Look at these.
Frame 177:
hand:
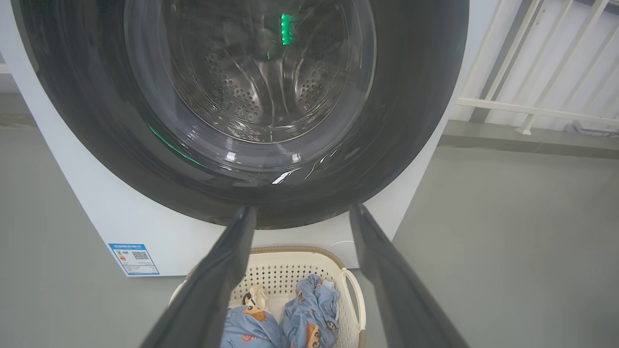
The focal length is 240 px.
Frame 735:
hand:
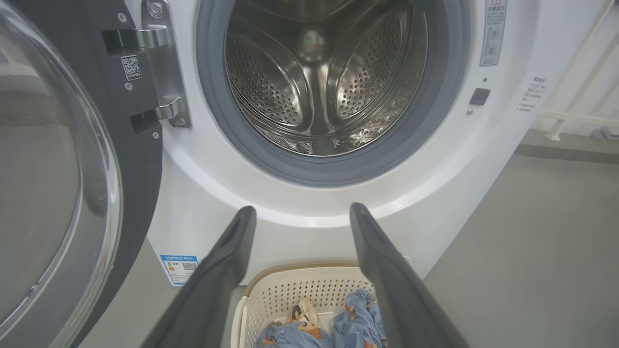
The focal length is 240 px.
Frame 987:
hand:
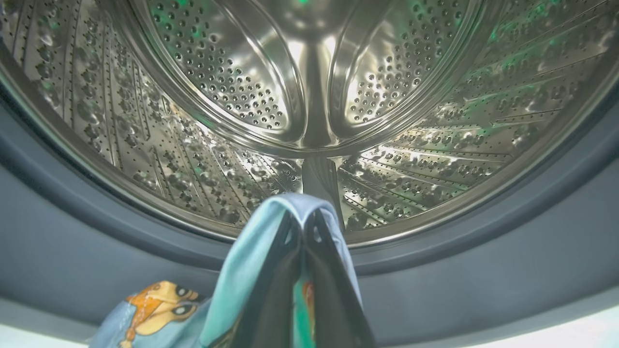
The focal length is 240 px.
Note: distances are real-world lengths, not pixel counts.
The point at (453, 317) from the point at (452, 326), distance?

It comes to 0.005 metres.

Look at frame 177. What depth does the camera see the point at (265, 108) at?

Roughly 0.382 metres from the viewpoint.

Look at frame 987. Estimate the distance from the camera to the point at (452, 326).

Around 0.141 metres.

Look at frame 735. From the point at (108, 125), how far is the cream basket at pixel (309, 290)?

I'd say 0.437 metres.

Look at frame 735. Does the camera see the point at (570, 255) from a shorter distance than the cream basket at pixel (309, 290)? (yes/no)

no

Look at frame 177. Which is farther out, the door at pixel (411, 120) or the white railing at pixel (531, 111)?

The white railing lies farther out.

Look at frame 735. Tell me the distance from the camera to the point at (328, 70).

I'd estimate 0.576 metres.

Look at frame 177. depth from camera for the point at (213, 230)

About 0.444 metres.

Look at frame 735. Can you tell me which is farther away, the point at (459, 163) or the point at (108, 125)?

The point at (459, 163) is further away.

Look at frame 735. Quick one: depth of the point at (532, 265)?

I'd say 0.642 metres.

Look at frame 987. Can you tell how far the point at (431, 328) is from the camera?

Looks like 0.146 metres.

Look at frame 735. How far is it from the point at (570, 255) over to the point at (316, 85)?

~0.910 metres

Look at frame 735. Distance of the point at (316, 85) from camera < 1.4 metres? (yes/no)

yes

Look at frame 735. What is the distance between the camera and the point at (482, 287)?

It's 0.580 metres away.

